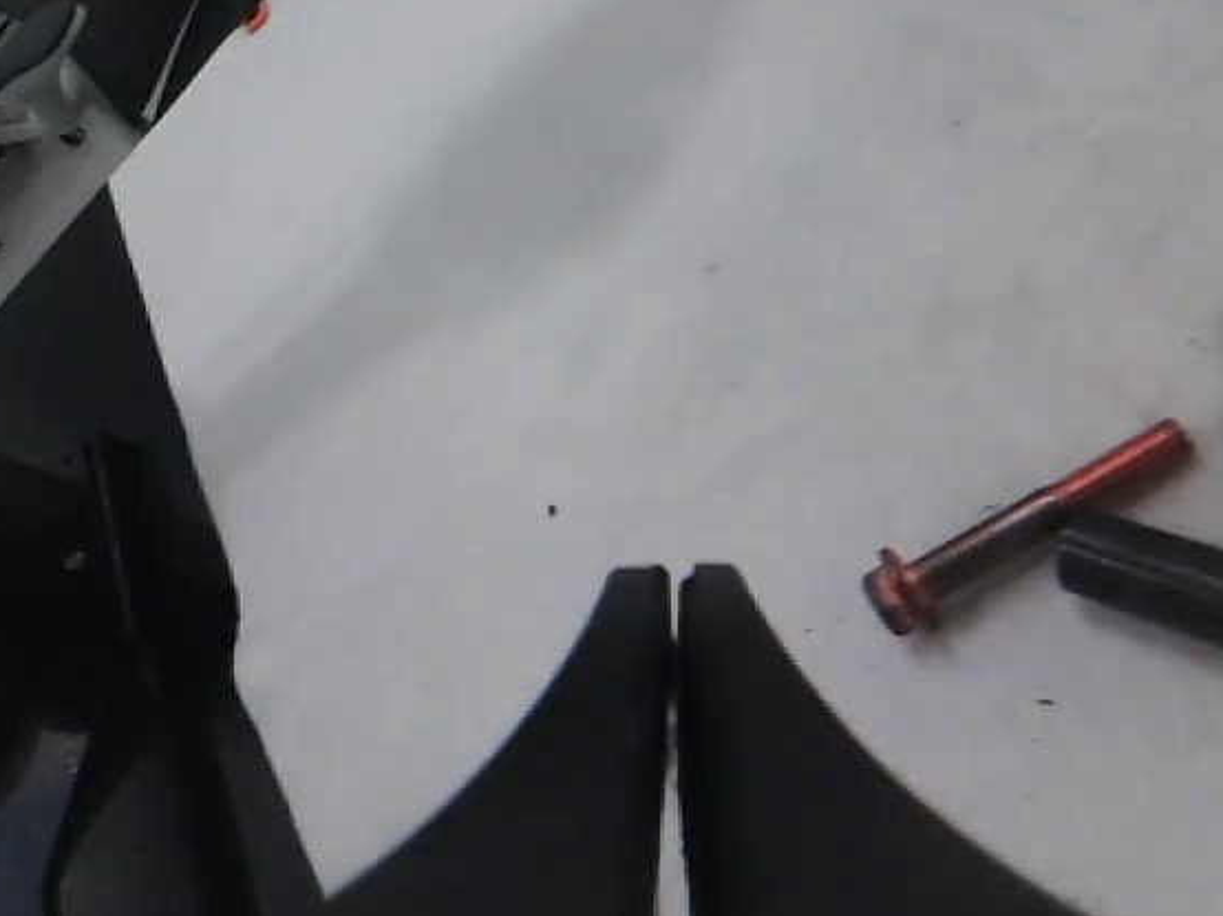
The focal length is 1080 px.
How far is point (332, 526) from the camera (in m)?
0.36
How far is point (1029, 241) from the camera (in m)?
0.26
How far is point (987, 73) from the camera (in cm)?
28.8
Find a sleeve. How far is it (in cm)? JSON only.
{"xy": [1162, 583], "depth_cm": 19.8}
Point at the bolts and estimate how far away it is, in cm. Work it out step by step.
Location: (1029, 522)
Edge pixels: (872, 606), (1186, 460)
Apparent span = √((1186 - 872)² + (606 - 460)²) = 346 px
Actual span ≈ 6.9 cm
Depth = focal length · actual span / apparent span = 1080 · 6.9 / 346 = 21.5 cm
